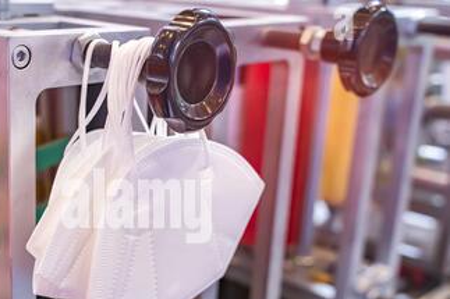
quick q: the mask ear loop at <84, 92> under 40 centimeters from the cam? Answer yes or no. no
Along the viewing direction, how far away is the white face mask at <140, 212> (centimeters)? 68.2 centimeters
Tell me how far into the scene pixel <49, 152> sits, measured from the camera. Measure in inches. 30.8 inches
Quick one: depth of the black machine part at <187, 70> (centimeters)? 67.7 centimeters
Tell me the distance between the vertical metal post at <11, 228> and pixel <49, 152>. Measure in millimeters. 92 millimeters
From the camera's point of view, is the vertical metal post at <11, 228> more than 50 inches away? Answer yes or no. no
